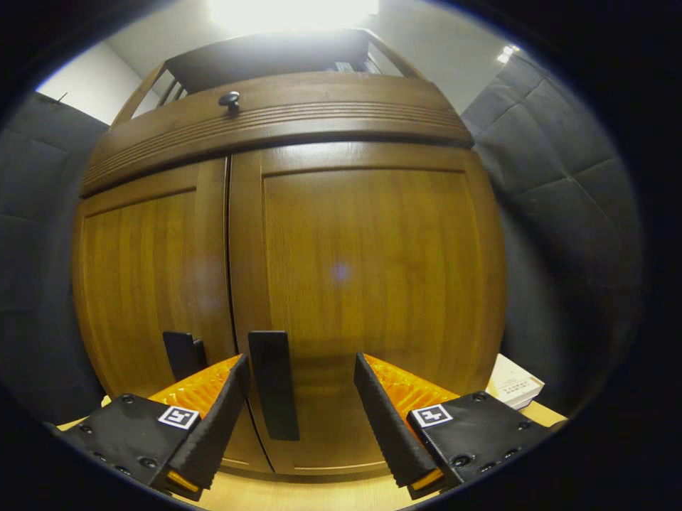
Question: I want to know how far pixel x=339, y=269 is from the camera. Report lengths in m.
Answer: That's 0.191 metres.

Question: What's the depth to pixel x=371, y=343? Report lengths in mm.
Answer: Looks like 189 millimetres.

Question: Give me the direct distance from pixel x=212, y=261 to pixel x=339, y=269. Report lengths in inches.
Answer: 4.4 inches

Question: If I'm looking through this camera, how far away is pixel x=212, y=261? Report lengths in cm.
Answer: Somewhere near 18.0 centimetres.

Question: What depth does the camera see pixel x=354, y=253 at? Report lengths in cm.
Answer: About 19.3 centimetres from the camera.

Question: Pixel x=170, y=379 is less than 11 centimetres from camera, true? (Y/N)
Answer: N.

